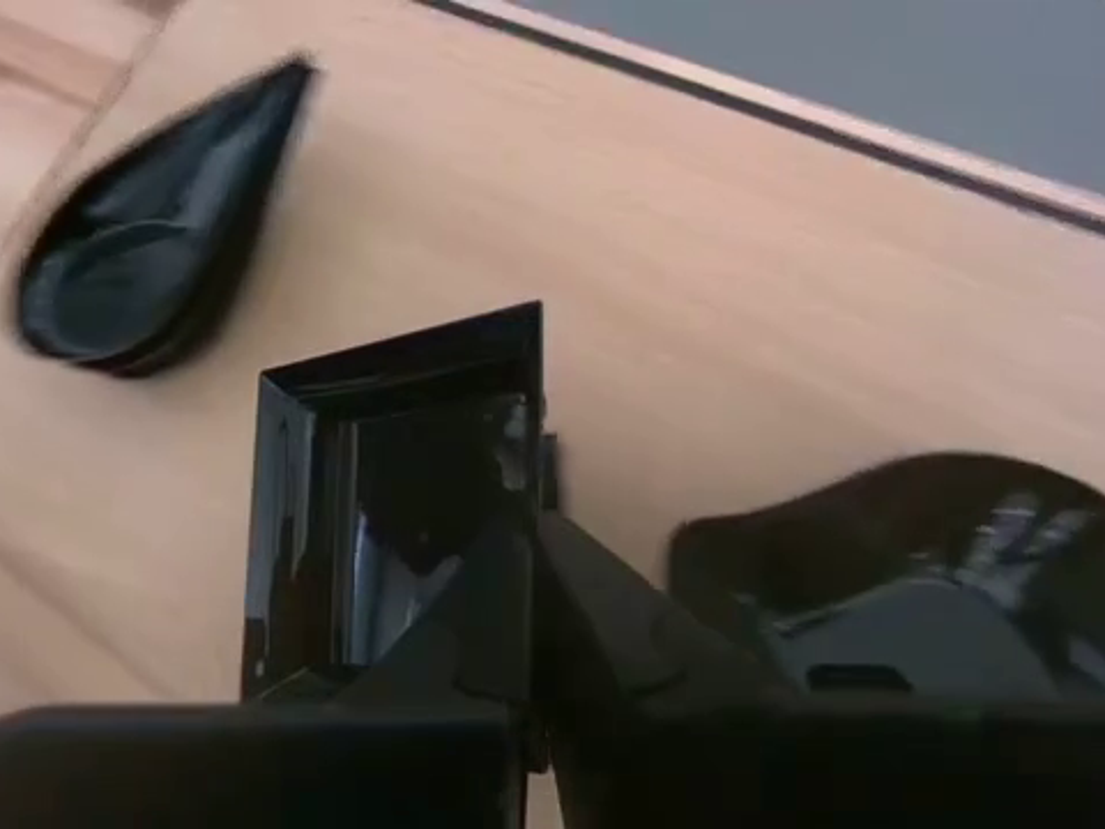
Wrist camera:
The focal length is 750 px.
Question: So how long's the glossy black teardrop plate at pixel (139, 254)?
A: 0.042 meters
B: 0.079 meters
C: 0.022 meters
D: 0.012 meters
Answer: B

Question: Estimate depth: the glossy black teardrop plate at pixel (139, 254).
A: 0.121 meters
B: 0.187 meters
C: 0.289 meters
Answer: B

